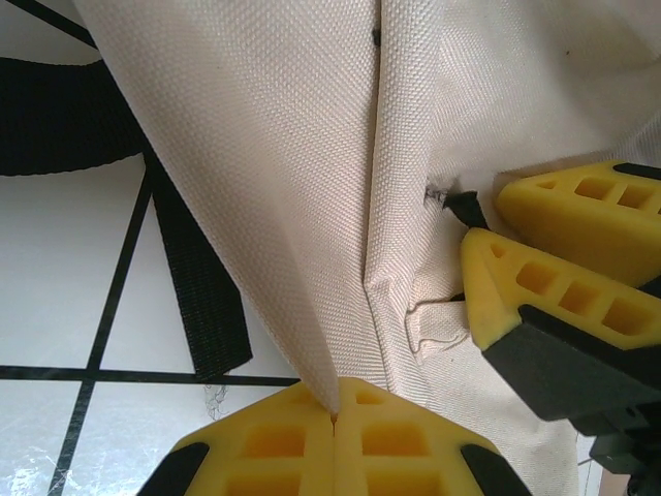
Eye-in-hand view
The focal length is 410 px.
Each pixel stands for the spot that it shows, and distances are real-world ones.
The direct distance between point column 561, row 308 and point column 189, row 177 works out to 10.1 cm.
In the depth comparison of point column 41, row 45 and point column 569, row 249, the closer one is point column 41, row 45.
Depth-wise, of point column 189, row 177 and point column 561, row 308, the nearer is point column 189, row 177.
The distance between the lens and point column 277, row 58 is 10.3 cm.
